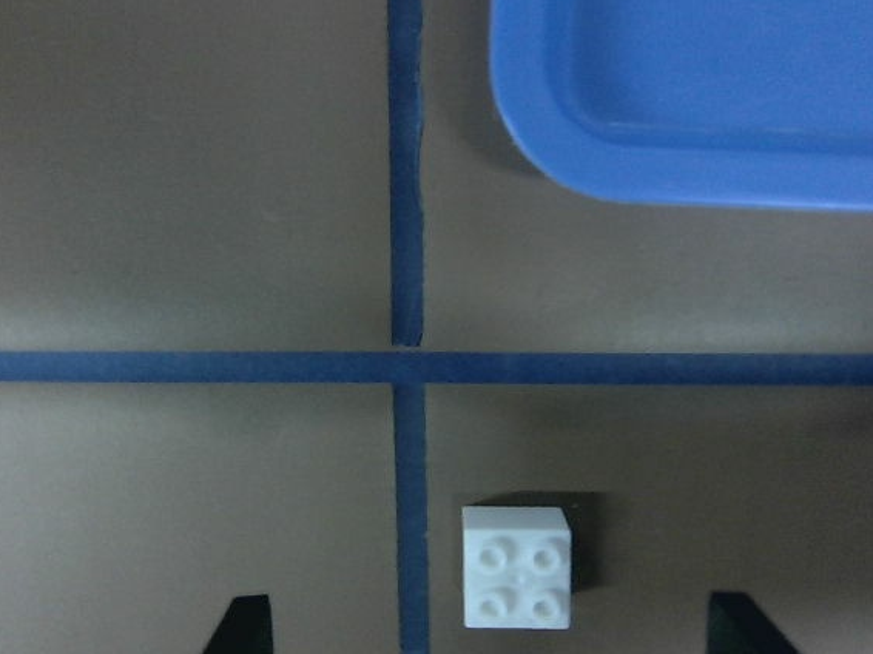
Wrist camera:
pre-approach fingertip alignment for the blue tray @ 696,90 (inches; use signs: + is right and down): (2, -5)
